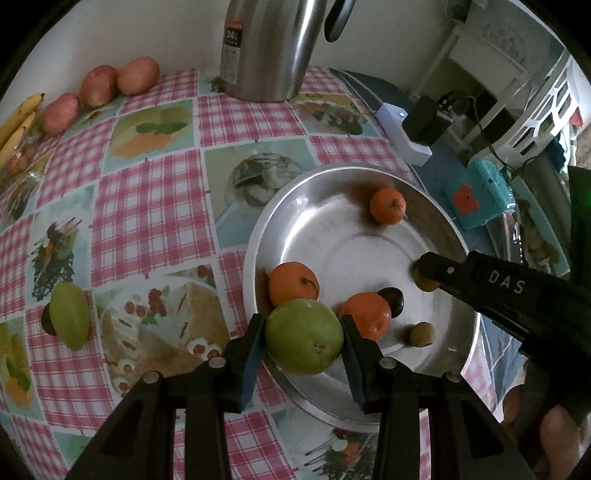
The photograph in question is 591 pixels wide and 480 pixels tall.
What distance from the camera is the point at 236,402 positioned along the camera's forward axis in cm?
6.3

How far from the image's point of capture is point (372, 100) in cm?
33.1

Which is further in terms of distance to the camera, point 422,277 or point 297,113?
point 297,113

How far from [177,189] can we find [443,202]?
335 mm

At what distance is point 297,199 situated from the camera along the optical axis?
0.181 m

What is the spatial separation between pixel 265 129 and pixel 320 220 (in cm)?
13.4

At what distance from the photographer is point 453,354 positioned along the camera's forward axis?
0.173 metres

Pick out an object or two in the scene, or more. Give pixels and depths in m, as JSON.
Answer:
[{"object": "bench", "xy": [148, 207], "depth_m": 0.171}, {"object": "green apple", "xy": [303, 336], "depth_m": 0.095}, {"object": "metal bowl", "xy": [458, 236], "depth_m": 0.207}]

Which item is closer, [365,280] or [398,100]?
[365,280]

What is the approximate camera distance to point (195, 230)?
17.6cm

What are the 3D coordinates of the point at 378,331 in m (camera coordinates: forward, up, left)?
(0.150, -0.051, -0.057)

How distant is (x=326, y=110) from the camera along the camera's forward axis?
0.277m

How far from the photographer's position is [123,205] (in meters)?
0.165

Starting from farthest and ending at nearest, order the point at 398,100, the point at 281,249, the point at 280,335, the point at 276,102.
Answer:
the point at 398,100 → the point at 276,102 → the point at 281,249 → the point at 280,335

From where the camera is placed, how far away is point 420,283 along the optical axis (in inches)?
6.49

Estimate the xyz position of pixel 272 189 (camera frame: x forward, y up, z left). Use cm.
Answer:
(20.7, 6.6, 2.6)

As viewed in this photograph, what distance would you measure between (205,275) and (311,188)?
0.112m
